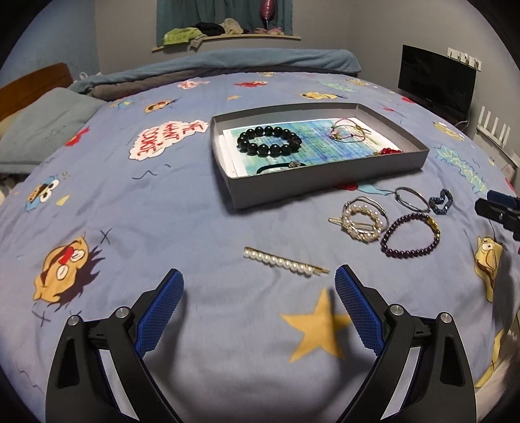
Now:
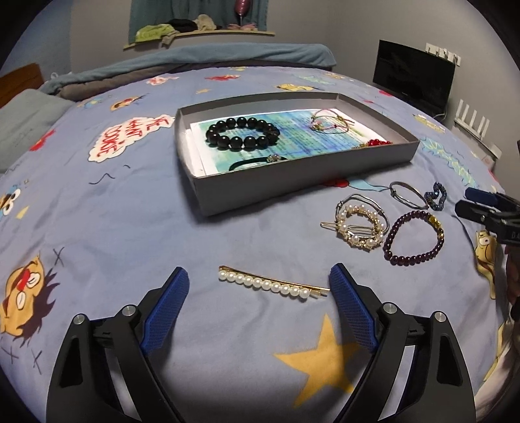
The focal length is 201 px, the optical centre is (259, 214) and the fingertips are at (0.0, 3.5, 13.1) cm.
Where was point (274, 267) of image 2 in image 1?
[286, 249]
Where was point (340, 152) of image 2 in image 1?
[353, 160]
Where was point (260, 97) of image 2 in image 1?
[286, 108]
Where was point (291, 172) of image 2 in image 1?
[308, 177]
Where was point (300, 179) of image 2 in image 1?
[314, 182]
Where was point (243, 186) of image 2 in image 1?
[267, 186]
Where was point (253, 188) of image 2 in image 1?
[276, 188]
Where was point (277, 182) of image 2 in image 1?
[296, 184]
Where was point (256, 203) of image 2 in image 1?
[278, 200]
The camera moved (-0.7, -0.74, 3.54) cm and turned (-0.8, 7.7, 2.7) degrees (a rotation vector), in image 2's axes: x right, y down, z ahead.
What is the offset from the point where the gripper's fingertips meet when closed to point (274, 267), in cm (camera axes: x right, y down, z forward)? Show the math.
Match in image 1: (286, 249)
Lens distortion: small
Corrected for the turn = (286, 249) rotated by (0.8, -7.7, -2.7) degrees = (260, 245)
Parallax in y = 245 − 267 = -22 px
Pixels from centre = 245 − 214 = 31 px
Depth = (focal length × move down − pixels from centre × move ahead) / parallax = (201 × (-0.74) − 31 × 3.54) / (-22) = (-148.74 − 109.74) / (-22) = -258.48 / (-22) = 11.7 cm
Right of the camera = (x − centre x) × depth / focal length = (274 − 259) × 11.7 / 201 = 0.9 cm
Down from the camera = (y − centre y) × depth / focal length = (267 − 214) × 11.7 / 201 = 3.1 cm
From the fingertips = (right, down, depth) − fingertips = (0.9, 3.1, 11.7) − (0.0, 3.5, 13.1) = (0.9, -0.4, -1.4) cm
Is that point where the fingertips would close? yes
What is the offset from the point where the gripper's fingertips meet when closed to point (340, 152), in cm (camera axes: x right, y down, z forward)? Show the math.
Match in image 1: (353, 160)
Lens distortion: too large to triangulate
Estimated depth ≈ 15.0 cm
Right of the camera ≈ 6.7 cm
Down from the camera ≈ -5.1 cm
From the fingertips = (right, down, depth) − fingertips = (6.7, -5.1, 15.0) − (0.0, 3.5, 13.1) = (6.7, -8.6, 1.9) cm
Is that point where the fingertips would close? no
